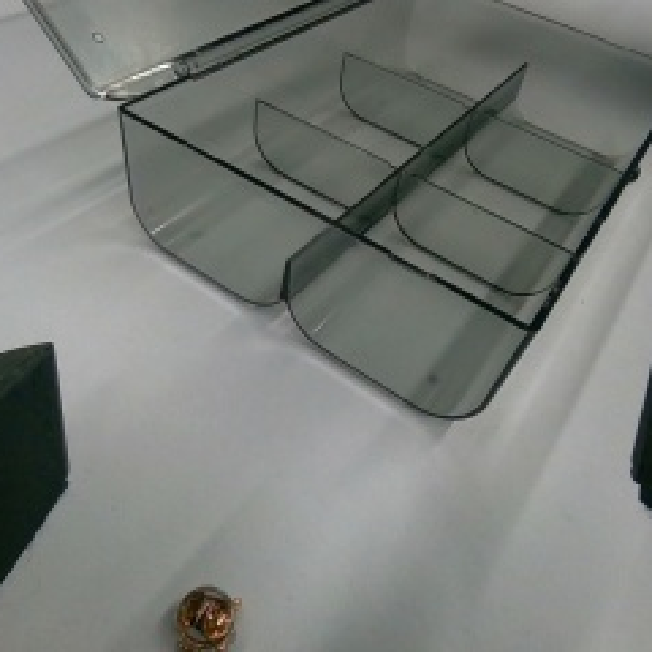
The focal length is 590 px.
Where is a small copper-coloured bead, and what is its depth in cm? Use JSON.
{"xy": [207, 615], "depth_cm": 11.8}
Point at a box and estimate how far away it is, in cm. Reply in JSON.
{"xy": [400, 215], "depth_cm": 19.7}
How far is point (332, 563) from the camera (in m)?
0.133
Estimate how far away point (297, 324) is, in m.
0.171
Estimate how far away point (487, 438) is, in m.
0.161
